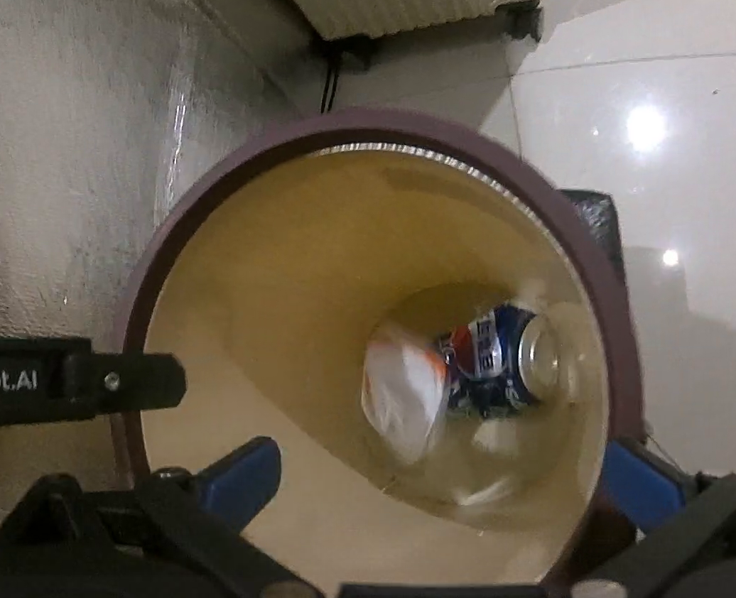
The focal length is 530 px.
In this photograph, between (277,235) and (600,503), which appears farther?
(277,235)

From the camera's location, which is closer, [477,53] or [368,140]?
[368,140]

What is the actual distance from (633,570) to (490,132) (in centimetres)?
74.2

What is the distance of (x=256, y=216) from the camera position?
0.274 metres

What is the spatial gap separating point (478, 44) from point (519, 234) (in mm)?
649

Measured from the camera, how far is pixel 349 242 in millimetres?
327

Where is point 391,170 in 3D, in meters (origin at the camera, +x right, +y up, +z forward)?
(0.010, 0.062, 0.248)

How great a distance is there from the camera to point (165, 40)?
0.429m

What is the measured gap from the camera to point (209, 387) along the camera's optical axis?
0.997 feet

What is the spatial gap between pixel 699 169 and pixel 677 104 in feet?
0.346

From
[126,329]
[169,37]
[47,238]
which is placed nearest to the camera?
[126,329]

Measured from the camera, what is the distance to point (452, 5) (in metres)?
0.677

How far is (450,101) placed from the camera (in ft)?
2.481

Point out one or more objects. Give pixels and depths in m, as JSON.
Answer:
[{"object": "can", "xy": [501, 361], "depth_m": 0.390}]

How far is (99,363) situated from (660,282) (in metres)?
0.663

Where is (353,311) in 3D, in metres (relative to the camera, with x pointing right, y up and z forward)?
(-0.011, -0.009, 0.397)

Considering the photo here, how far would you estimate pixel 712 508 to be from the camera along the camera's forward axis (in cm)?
6.6

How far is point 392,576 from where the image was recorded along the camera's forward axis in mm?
268
